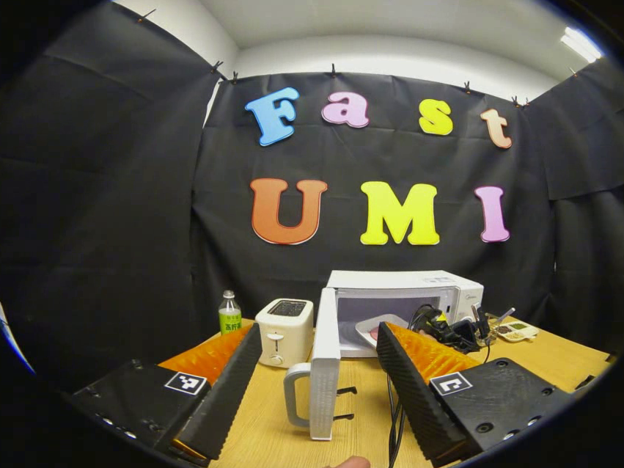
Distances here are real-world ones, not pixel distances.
### What's the as-the-crow-flies distance from the point at (x=147, y=130) to the point at (x=475, y=348)?
~109.9 cm

### Out of the point at (x=210, y=345) and the point at (x=231, y=142), which one is the farther away?
It would be the point at (x=231, y=142).

### How long would a straight line from the point at (x=210, y=345) to the point at (x=336, y=279) be?
Somewhere around 53.0 cm.

### What is the depth separation between the point at (x=475, y=348) and the point at (x=303, y=210), the farther of the two?
I'd say 60.7 cm.

### Depth reading at the point at (x=336, y=279)?
Roughly 62.1 cm from the viewpoint.

